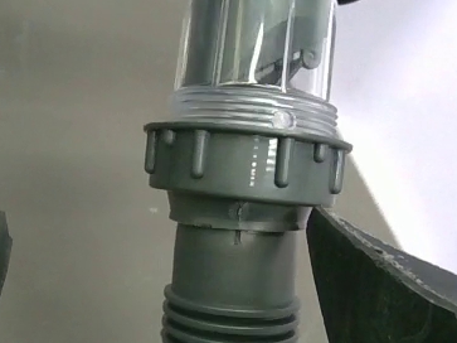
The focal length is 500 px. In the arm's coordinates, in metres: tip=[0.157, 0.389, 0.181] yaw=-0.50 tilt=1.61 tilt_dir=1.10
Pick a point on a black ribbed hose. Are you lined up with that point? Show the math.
Black ribbed hose: pixel (229, 334)
Where the gripper would land, going straight down: (160, 219)
Gap right in the image ≈ 0.023 m
Gap up in the image ≈ -0.031 m
Image right, in the arm's axes = (cos(yaw), sin(yaw)) = (cos(-0.50), sin(-0.50)) = (0.878, -0.479)
Image up, in the arm's axes = (-sin(yaw), cos(yaw)) = (0.479, 0.878)
Move = gap right * image right + gap up * image up = 0.023 * (0.878, -0.479) + (-0.031) * (0.479, 0.878) = (0.005, -0.038) m
Target = tip + move = (0.157, 0.389) + (0.005, -0.038) = (0.162, 0.351) m
Distance to move = sqrt(0.005^2 + (-0.038)^2) = 0.038 m
Lined up (within 0.02 m)? 0.038 >= 0.02, so no
